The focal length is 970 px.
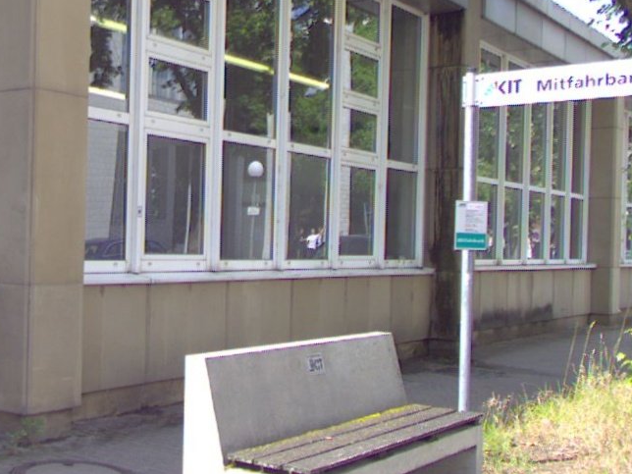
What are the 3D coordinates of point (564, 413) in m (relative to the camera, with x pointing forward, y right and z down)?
(8.33, 1.84, 1.32)

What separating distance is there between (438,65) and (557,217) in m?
6.37

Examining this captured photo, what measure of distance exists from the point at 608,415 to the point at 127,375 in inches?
141

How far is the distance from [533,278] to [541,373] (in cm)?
490

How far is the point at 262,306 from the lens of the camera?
934cm

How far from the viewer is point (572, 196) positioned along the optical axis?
1887 cm

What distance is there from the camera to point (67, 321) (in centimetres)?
638

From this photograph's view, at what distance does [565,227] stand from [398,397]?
33.4 feet

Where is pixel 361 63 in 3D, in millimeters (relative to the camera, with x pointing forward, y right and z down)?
(13418, 547, -2203)

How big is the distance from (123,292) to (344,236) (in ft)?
13.8

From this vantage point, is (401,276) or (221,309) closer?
(221,309)

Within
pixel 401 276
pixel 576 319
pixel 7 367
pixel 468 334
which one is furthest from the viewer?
pixel 576 319

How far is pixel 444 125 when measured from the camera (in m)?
13.0

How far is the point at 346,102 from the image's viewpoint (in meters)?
11.1

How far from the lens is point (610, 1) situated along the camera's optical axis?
8.48 m

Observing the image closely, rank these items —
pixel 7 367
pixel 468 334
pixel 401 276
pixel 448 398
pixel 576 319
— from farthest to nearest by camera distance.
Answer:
pixel 576 319, pixel 468 334, pixel 401 276, pixel 448 398, pixel 7 367

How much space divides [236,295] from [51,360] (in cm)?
288

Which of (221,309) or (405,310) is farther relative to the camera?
(405,310)

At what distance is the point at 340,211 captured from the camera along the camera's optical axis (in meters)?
11.0

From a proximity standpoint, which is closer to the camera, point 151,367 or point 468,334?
point 151,367

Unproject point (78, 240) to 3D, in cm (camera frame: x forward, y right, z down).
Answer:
(646, -158, 3)

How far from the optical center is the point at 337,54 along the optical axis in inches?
429

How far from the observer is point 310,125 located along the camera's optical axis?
1370 centimetres
